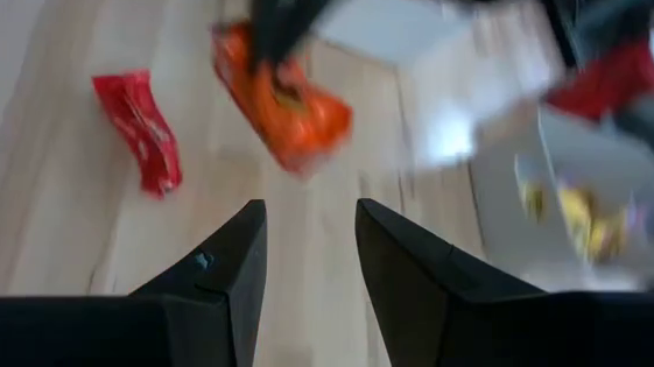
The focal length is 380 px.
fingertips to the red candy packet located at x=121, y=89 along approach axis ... 0.14 metres
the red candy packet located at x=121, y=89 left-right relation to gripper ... left
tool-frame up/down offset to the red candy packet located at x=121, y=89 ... up by 0.01 metres
